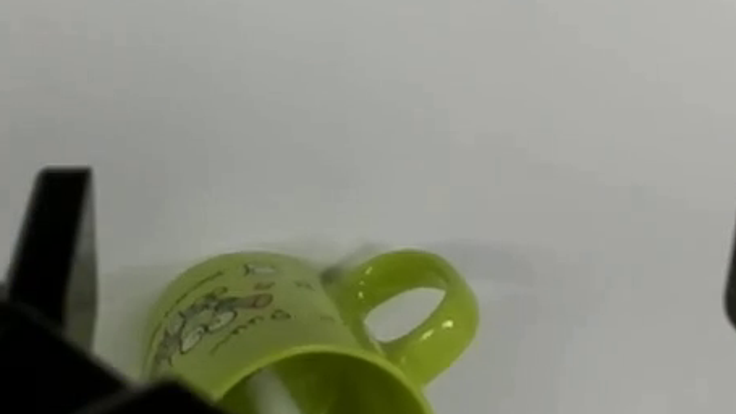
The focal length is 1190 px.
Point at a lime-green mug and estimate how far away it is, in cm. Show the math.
Pixel: (251, 314)
Endpoints: (158, 307), (431, 379)
Span in pixels = √((431 − 158)² + (379 − 307)²) = 282 px
Actual span ≈ 10.1 cm
Distance = focal length × actual span / span in pixels = 1190 × 10.1 / 282 = 42.6 cm
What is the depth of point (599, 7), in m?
0.46
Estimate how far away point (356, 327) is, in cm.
40.4
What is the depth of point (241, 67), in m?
0.44
